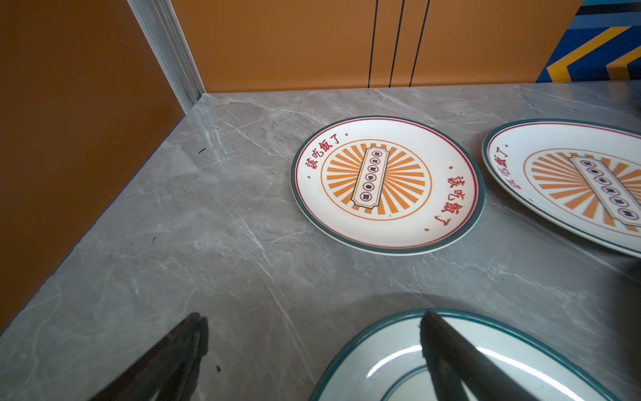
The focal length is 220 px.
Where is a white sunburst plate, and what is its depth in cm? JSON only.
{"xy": [388, 187], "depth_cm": 22.9}
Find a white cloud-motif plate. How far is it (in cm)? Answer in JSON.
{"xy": [377, 369], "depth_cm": 13.1}
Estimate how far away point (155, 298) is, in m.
0.18
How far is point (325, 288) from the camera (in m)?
0.17
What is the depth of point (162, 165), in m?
0.29
